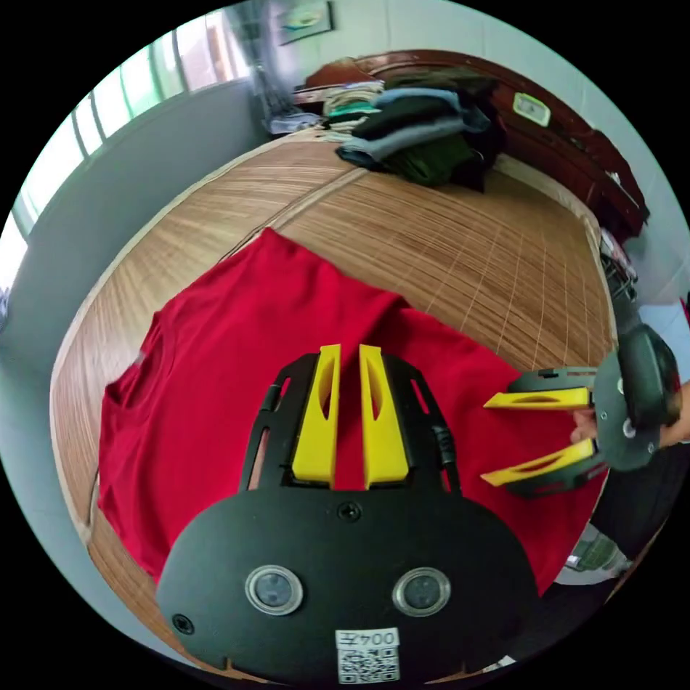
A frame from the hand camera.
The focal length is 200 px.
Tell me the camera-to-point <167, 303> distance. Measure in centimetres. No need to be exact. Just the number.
28
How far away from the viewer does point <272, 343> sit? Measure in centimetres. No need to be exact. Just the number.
24
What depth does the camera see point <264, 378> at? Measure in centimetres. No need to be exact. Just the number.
23
